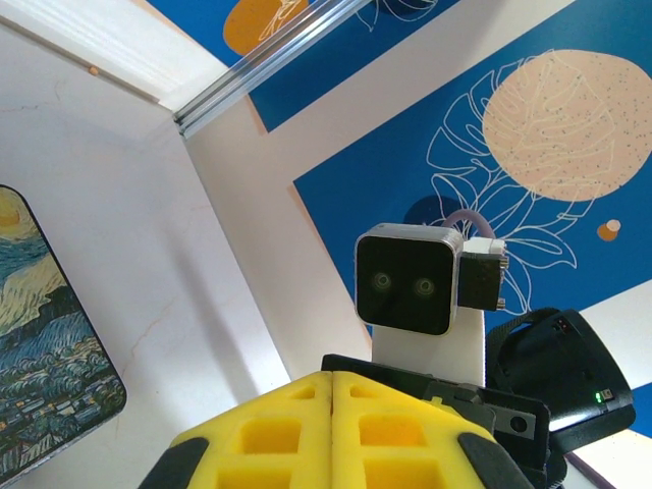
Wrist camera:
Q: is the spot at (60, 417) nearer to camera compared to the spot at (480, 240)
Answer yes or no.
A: no
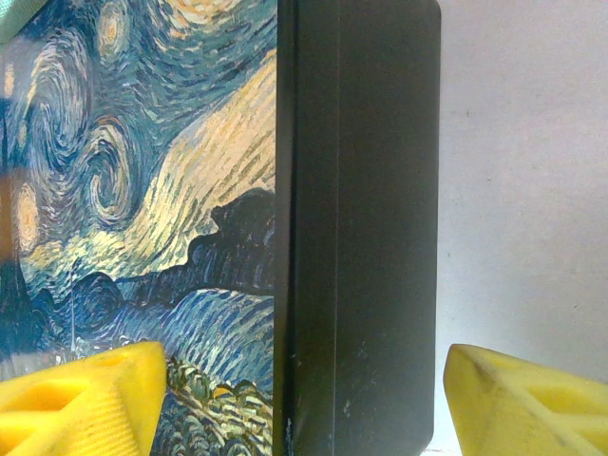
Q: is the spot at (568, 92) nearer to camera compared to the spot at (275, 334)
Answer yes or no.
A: no
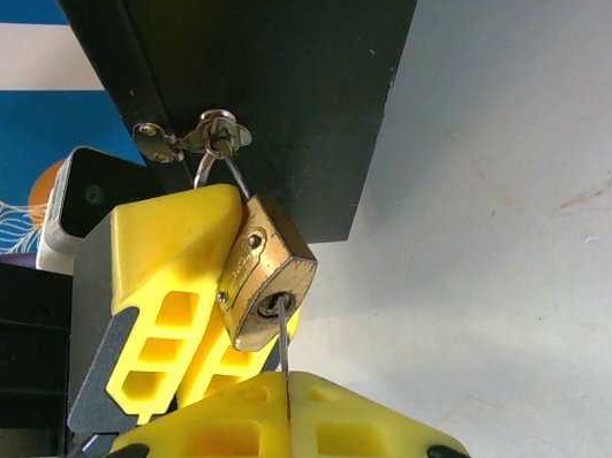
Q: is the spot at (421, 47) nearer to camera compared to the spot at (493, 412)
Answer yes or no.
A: no
